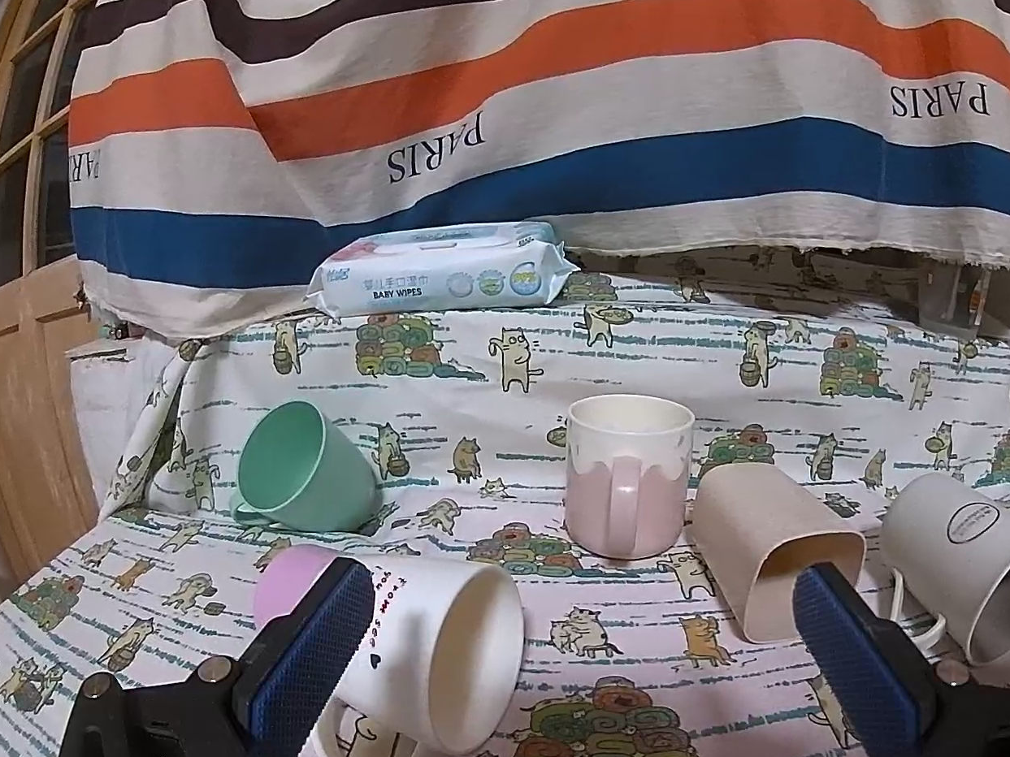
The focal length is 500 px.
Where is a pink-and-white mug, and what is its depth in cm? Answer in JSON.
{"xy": [625, 445], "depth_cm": 29.1}
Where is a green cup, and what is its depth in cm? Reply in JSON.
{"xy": [336, 497], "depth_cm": 32.8}
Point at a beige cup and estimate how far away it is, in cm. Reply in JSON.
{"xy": [760, 529], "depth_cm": 23.7}
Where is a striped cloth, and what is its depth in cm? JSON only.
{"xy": [652, 64], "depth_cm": 35.2}
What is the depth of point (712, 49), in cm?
33.7
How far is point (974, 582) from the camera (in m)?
0.18
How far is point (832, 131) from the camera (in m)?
0.32
